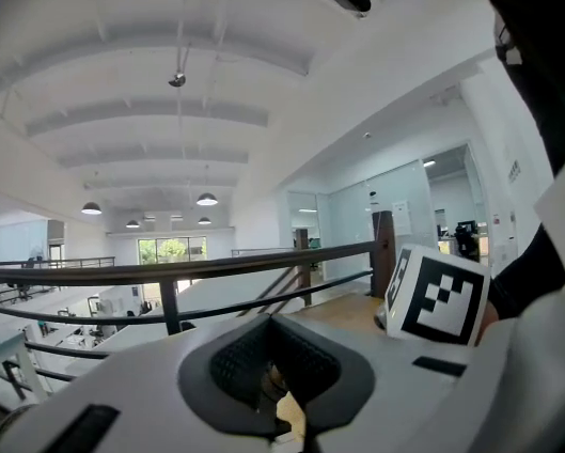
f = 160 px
Operator: In terms of distance to the camera, which is greater: point (x=178, y=214) or point (x=411, y=175)? Return JSON.
Robot: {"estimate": "point (x=178, y=214)"}
Operator: which of point (x=277, y=201) and point (x=328, y=220) does the camera see from farther away
Return JSON.
Robot: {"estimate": "point (x=328, y=220)"}
Operator: Let me know the depth of point (x=324, y=221). Answer in feet. Return JSON.
Robot: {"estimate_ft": 14.2}
Operator: Point (x=135, y=217) — depth (feet)? Return JSON.
Robot: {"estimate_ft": 15.1}
Operator: Point (x=411, y=175) to point (x=178, y=214), how far (feet)? Return JSON.
Robot: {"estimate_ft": 22.3}
Operator: Distance of point (x=305, y=130) from camera < 3 feet? Return JSON.
Robot: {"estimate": false}
